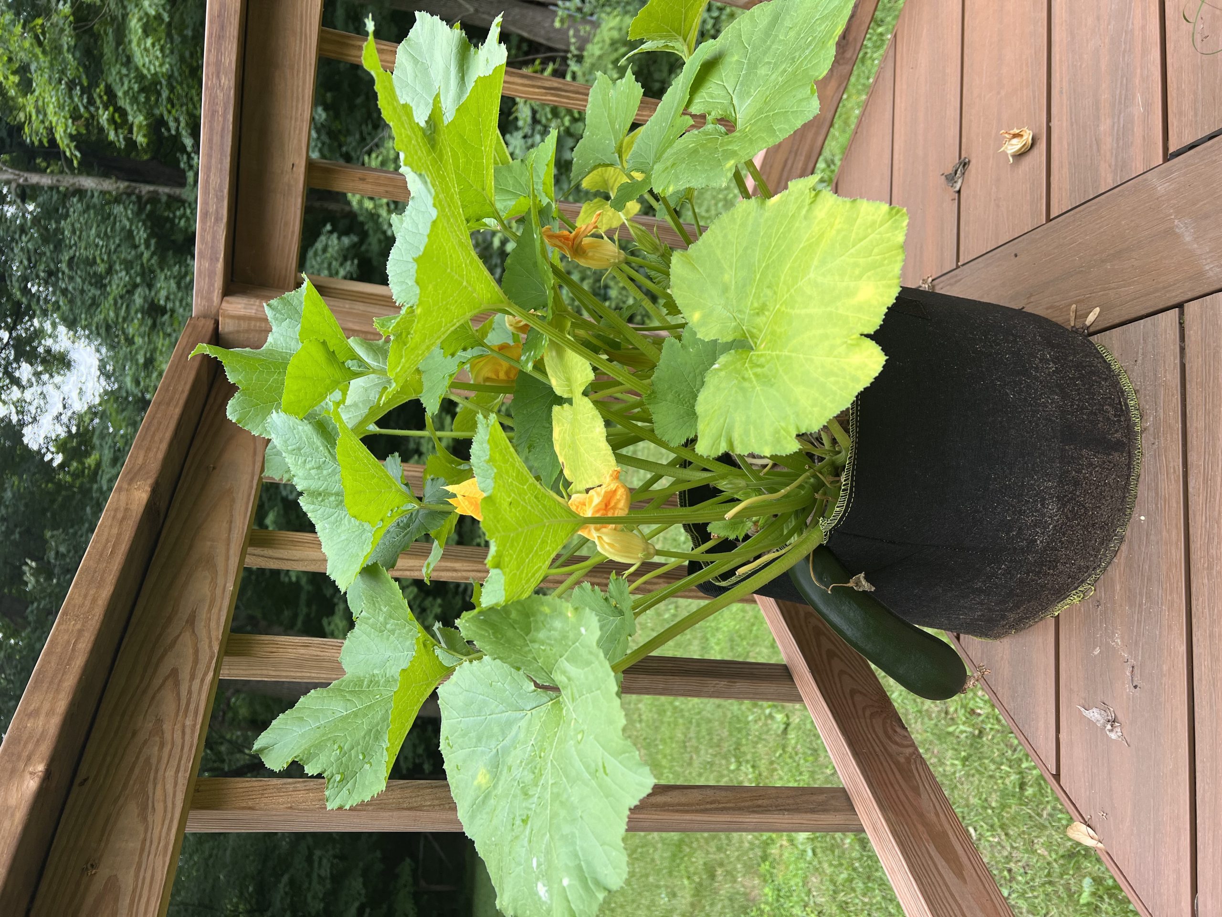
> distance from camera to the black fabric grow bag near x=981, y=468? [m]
approx. 1.175 m
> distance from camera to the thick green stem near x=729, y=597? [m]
approx. 1.244 m
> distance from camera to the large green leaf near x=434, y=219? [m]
approx. 0.910 m
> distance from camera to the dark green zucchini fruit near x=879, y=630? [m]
approx. 1.169 m
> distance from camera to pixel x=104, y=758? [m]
approx. 1.314 m
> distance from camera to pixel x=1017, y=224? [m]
approx. 1.450 m
